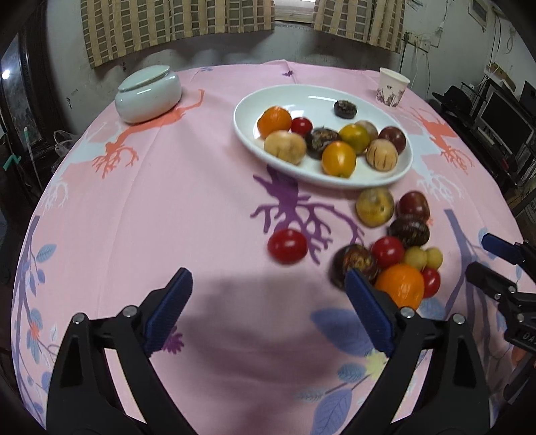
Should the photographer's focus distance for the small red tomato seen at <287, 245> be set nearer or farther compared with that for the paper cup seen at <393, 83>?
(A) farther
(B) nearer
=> (B) nearer
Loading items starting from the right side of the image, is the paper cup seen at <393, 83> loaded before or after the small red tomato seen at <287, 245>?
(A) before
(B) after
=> (A) before
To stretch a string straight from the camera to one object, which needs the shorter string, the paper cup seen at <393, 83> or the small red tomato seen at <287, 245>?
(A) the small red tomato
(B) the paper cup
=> (A) the small red tomato
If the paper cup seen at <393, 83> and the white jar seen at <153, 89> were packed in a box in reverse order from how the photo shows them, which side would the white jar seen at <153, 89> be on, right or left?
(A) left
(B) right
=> (B) right
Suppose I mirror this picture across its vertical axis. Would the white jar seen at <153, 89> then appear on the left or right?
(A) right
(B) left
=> (A) right
